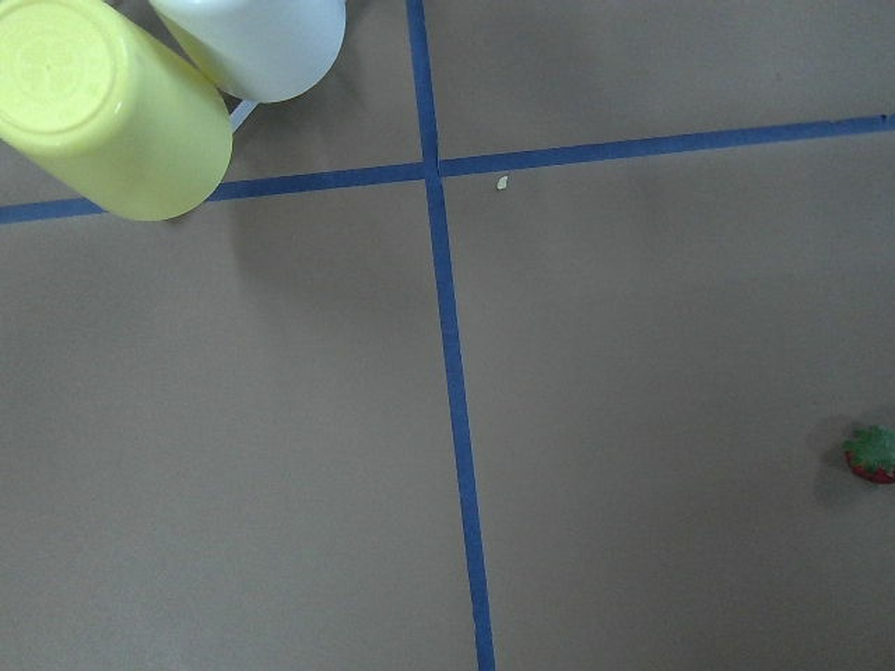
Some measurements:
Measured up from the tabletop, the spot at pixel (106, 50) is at 6.2 in.
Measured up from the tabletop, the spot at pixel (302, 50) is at 4.1 in.
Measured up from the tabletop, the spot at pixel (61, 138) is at 6.2 in.
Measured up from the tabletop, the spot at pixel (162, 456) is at 0.0 in.
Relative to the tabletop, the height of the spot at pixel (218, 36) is 5.2 in.
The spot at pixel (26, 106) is 6.3 in above the tabletop.
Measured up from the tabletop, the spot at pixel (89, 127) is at 6.2 in.
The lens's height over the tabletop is 14.6 in.
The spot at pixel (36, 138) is 6.2 in above the tabletop.
